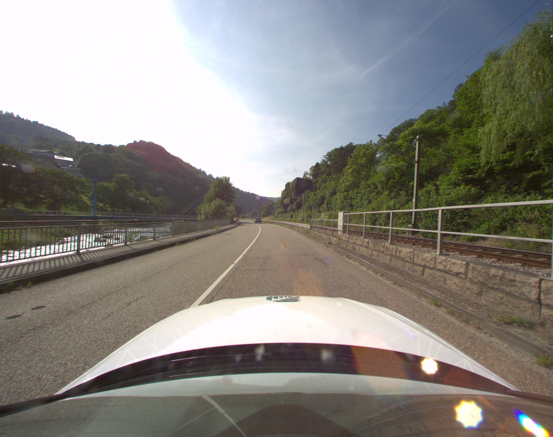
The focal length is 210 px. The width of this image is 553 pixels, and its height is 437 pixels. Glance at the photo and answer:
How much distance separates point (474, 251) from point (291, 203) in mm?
71100

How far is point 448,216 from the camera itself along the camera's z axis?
485 inches

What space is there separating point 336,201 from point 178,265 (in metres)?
37.4

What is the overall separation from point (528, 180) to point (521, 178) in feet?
1.24

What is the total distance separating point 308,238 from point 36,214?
7995 cm

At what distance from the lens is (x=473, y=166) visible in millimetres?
13691

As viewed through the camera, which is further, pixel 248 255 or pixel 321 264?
pixel 248 255

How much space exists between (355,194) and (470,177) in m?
18.6

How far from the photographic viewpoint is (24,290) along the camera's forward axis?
14.7ft

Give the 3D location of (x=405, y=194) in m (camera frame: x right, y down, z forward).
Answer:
(13.22, -2.42, 21.78)

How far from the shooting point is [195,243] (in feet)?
42.3

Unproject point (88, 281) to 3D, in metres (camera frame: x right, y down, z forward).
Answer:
(-4.75, 1.57, 5.11)

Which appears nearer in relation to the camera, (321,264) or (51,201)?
(321,264)

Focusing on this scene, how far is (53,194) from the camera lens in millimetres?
72545

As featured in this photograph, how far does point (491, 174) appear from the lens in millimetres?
13280

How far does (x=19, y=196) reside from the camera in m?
64.3

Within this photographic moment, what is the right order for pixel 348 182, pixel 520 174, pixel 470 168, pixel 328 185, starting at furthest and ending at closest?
pixel 328 185, pixel 348 182, pixel 470 168, pixel 520 174

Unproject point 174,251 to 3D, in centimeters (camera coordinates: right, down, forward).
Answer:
(-508, 160, 995)

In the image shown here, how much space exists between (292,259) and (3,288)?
23.4ft

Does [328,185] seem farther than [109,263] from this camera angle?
Yes

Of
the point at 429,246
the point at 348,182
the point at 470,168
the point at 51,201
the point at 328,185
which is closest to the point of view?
the point at 429,246

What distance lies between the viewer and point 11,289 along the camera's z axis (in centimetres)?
446

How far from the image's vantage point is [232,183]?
72461 millimetres
